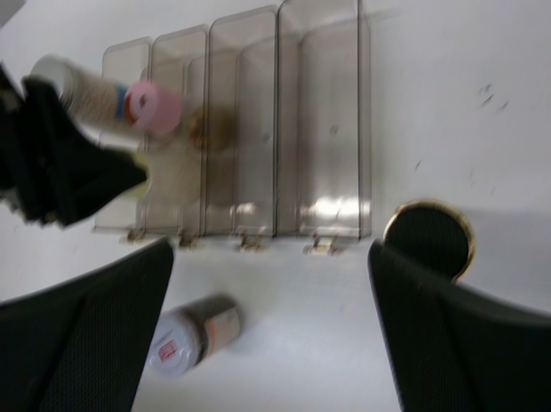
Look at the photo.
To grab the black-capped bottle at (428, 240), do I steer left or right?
right
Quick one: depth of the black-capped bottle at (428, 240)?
6.3 inches
